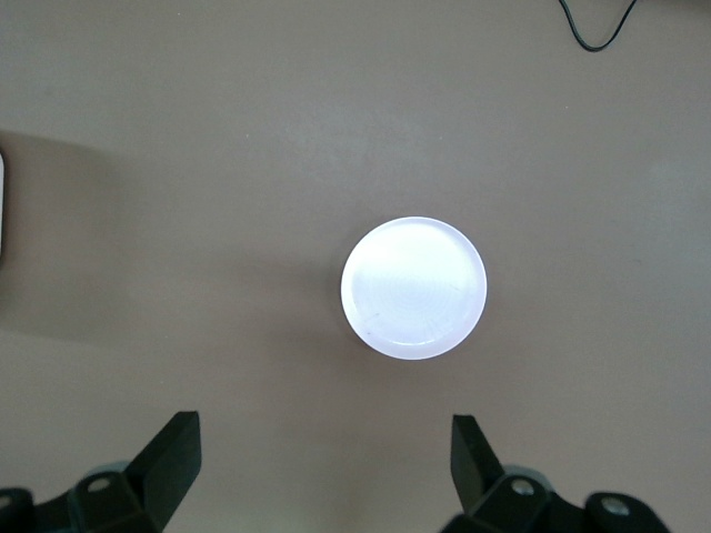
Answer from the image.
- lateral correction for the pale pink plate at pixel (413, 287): 0.086 meters to the right
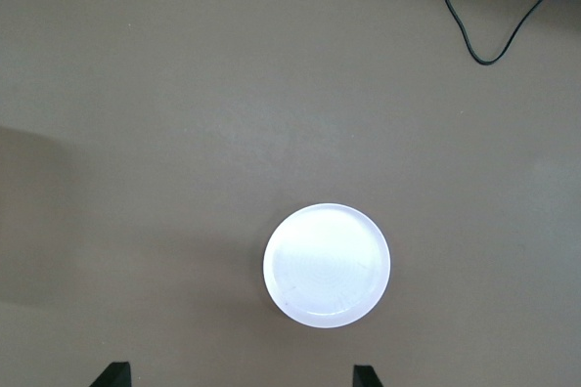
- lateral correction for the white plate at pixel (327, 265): 0.099 meters to the right
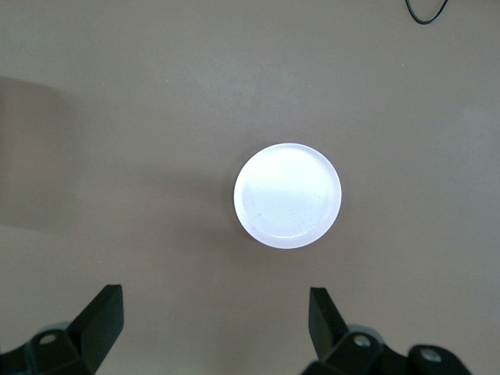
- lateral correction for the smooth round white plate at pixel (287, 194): 0.098 meters to the right
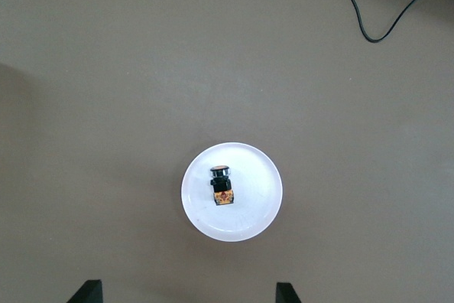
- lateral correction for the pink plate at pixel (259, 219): 0.105 meters to the right
